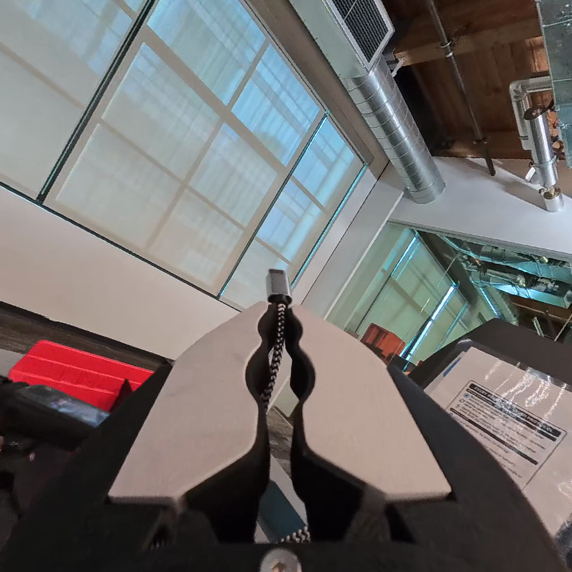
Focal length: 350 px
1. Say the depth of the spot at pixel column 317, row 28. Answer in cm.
246.2 centimetres.
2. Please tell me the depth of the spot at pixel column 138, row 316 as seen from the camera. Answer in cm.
294.0 centimetres.
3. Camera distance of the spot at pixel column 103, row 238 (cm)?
267.1 centimetres.
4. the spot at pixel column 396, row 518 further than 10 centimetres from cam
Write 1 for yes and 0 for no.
0
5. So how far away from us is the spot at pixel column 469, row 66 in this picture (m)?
3.073 metres.
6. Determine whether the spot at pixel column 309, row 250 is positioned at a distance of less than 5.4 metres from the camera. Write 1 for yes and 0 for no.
1
